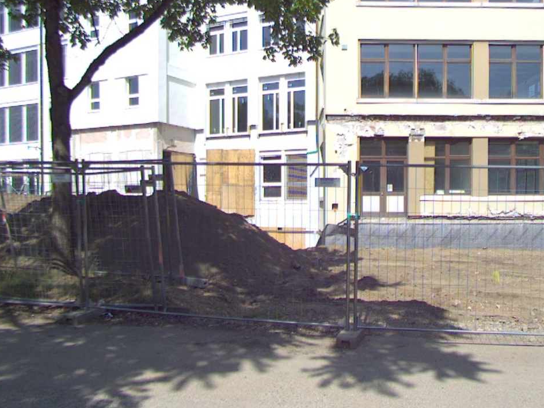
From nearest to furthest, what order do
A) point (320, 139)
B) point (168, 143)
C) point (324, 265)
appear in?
point (324, 265)
point (320, 139)
point (168, 143)

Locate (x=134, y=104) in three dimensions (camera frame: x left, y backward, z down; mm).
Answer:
(7903, -33655, -5559)

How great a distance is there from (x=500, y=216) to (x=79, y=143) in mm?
24978

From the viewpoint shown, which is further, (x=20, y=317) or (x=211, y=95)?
(x=211, y=95)

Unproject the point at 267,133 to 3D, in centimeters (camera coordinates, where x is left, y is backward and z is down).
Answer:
(21, -3338, -393)

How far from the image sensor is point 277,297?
954cm

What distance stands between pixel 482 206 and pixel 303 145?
10825 mm

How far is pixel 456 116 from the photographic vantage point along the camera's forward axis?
25408 millimetres

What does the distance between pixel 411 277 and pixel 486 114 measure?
50.4 ft

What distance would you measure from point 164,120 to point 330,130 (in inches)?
460

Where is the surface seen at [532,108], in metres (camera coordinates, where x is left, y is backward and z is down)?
(-11.70, -25.15, -4.13)

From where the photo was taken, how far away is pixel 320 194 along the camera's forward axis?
30.4 m

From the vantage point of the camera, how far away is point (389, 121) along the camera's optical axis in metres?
25.5

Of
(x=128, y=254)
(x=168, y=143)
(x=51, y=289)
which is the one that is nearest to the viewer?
(x=51, y=289)

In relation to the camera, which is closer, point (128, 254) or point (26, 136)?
point (128, 254)

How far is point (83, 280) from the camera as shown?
7761 millimetres

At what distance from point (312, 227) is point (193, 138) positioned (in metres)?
9.67

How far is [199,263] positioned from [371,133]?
50.6 ft

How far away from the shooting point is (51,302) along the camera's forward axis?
797cm

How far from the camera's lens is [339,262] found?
1568 centimetres

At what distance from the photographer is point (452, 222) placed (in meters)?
25.3

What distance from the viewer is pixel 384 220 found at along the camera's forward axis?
83.5ft

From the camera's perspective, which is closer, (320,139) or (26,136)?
(320,139)
